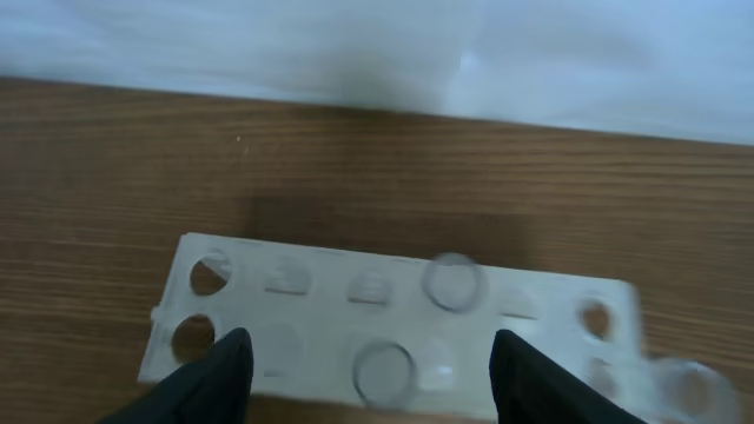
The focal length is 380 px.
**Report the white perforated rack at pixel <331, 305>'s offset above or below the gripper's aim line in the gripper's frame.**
2.0 centimetres down

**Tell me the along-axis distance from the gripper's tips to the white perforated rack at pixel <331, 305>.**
Roughly 4.2 centimetres

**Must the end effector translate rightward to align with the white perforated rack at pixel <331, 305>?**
No

